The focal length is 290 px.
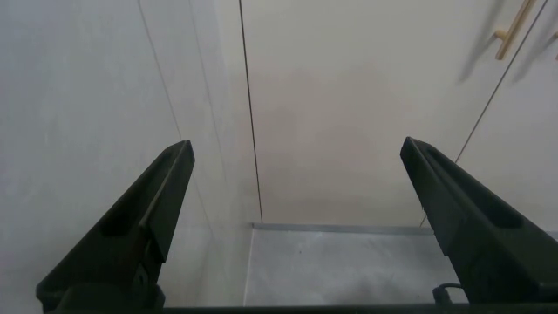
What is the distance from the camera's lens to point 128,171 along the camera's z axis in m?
0.196

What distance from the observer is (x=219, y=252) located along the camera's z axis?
0.447 m

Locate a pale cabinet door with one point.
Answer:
[350, 104]

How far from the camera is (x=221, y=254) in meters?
0.459
